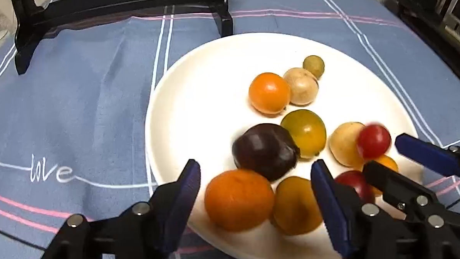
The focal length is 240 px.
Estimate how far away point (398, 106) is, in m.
0.227
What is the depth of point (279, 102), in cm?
21.0
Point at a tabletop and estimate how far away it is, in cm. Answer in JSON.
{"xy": [62, 97], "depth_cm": 20.3}
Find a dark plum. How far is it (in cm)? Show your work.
Location: (264, 151)
Endpoints: (247, 129), (283, 176)
Span in pixels = sqrt((283 - 247)^2 + (176 - 129)^2) = 59 px
Physical span: about 4.3 cm
Distance = focal length * physical span / span in pixels = 240 * 4.3 / 59 = 17.5 cm
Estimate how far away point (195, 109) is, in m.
0.214
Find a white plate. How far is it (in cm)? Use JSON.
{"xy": [178, 105], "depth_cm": 20.3}
